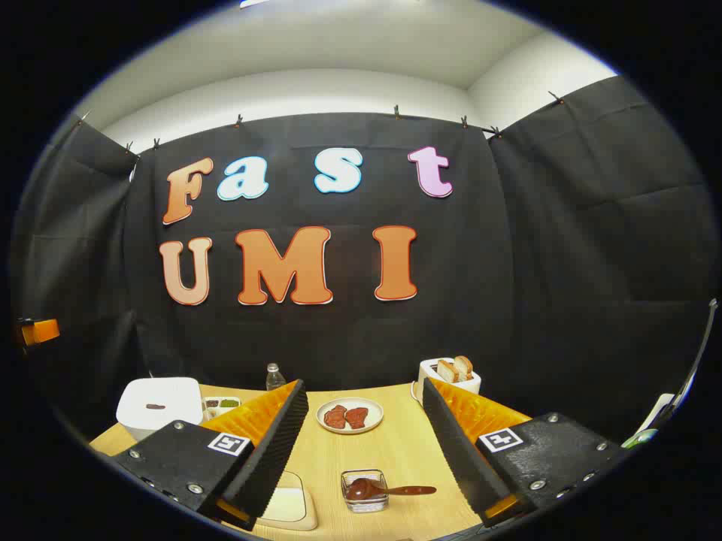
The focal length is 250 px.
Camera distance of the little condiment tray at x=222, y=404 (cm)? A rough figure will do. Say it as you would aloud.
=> sixty centimetres
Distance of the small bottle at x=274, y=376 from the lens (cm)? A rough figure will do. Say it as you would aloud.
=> fifty-eight centimetres
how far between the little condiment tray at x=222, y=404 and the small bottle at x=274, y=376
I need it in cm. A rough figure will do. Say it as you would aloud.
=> thirty centimetres
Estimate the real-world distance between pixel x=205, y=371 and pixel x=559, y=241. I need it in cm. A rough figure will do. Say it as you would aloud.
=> one hundred sixty-one centimetres
